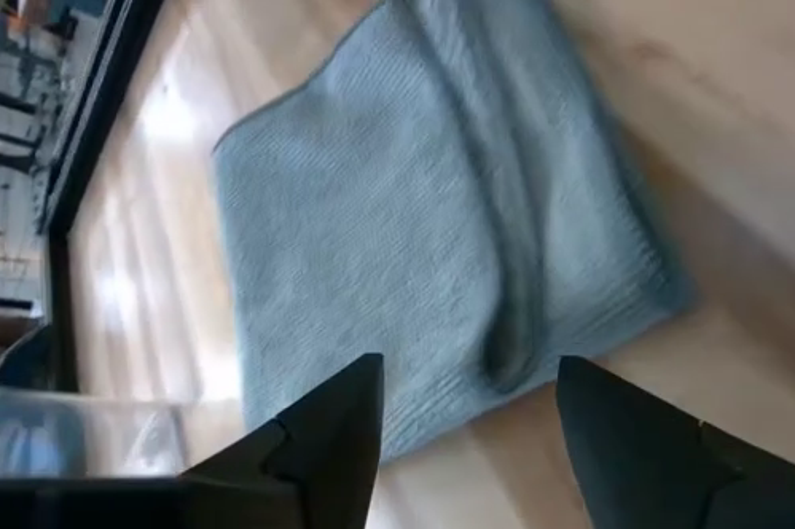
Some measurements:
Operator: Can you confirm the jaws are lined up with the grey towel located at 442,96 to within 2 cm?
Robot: no
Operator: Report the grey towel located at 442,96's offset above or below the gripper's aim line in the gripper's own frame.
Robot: up by 5.8 cm
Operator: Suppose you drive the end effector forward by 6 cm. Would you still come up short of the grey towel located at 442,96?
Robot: yes
